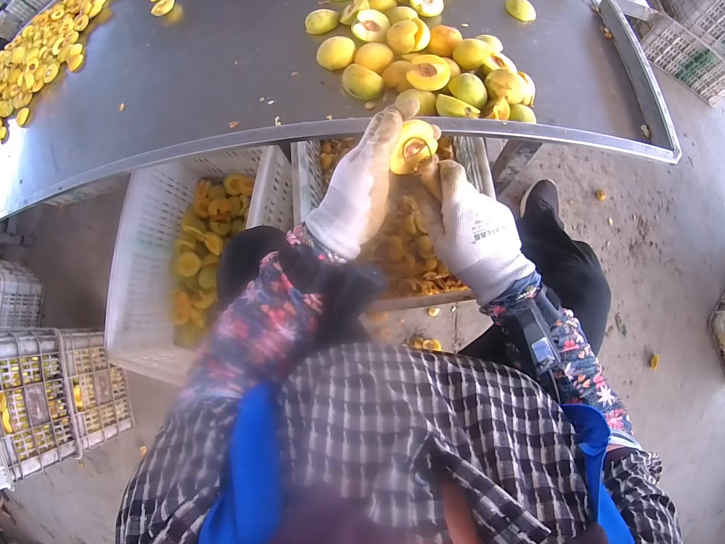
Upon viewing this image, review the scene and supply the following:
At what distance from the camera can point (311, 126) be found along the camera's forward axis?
1.419ft

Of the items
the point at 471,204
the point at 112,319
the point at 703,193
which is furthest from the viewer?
the point at 703,193

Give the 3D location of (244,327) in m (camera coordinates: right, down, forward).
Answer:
(-0.112, 0.051, 0.314)

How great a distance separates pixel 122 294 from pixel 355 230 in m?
0.68

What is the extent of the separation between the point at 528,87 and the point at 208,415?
557mm

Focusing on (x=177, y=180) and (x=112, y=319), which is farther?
(x=177, y=180)

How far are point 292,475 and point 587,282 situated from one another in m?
0.37

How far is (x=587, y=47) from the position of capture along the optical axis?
18.37 inches

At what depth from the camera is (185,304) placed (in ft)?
2.80

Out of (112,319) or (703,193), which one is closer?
(112,319)

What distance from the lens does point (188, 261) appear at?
31.02 inches

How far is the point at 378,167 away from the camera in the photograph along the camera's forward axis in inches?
11.30

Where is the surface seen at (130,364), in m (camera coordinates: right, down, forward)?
(-0.502, 0.186, 0.609)

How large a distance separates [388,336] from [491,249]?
20.76 inches

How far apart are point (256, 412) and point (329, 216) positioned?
171 mm

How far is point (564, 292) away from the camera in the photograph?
35.2cm

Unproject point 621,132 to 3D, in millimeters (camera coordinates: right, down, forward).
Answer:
(423, -244, 429)

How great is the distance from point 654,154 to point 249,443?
2.026 ft

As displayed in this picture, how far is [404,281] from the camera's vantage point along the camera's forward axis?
2.232 feet

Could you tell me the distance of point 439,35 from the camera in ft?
1.45

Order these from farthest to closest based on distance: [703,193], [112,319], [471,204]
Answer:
[703,193] → [112,319] → [471,204]

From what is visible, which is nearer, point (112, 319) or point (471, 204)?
point (471, 204)

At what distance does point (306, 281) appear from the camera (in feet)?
1.03
